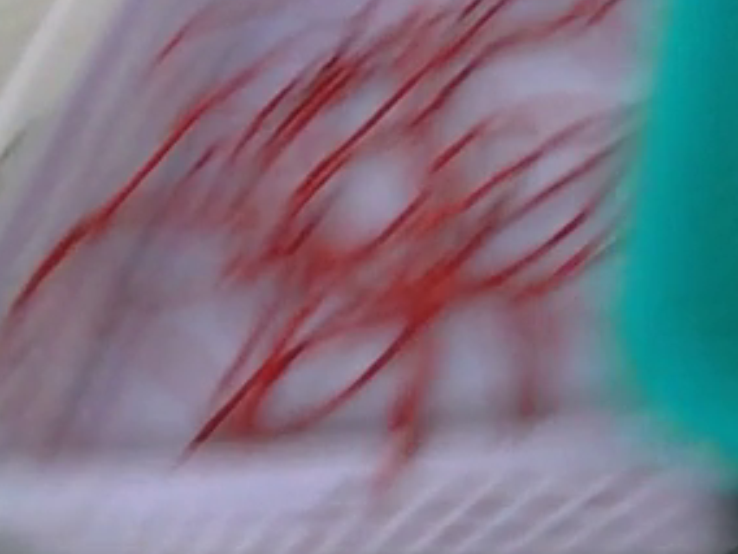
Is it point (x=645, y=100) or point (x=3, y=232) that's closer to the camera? point (x=645, y=100)
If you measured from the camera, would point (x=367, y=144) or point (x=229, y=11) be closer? point (x=367, y=144)
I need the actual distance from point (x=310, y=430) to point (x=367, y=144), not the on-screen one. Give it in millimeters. 138mm
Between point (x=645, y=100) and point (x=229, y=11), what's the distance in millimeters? 328mm
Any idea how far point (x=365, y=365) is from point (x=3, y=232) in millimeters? 134mm
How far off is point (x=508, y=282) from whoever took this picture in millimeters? 346mm
